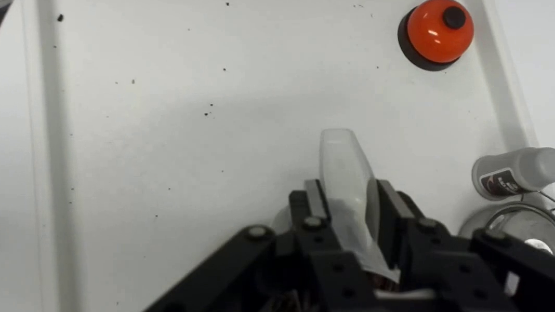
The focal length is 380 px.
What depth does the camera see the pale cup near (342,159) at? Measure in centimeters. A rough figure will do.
20cm.

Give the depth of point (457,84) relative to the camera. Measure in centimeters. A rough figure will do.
That's 40cm.

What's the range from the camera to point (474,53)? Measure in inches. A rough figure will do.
16in from the camera.

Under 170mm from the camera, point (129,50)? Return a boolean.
False

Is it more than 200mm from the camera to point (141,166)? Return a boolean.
True

